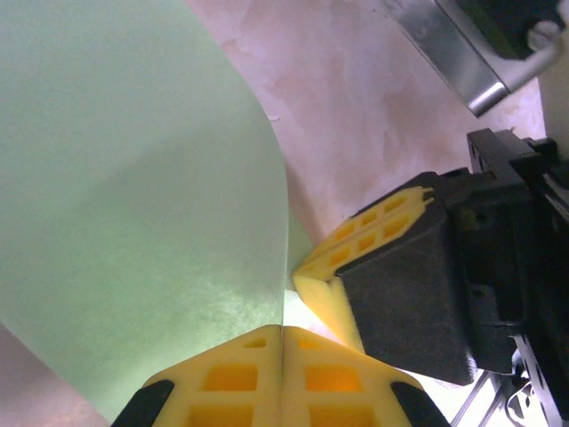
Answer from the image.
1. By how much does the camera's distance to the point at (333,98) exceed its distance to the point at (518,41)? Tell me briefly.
Around 8.2 centimetres, I think.
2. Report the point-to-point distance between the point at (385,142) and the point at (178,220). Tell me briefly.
approx 11.2 centimetres
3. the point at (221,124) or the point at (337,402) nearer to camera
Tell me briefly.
Should be the point at (337,402).
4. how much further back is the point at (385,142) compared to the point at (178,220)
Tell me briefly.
5.6 centimetres farther.
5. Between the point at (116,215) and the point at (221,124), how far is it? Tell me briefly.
4.9 centimetres
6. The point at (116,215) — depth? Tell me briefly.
Its depth is about 11.0 centimetres.
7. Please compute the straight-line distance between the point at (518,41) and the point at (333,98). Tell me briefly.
Approximately 8.8 centimetres.
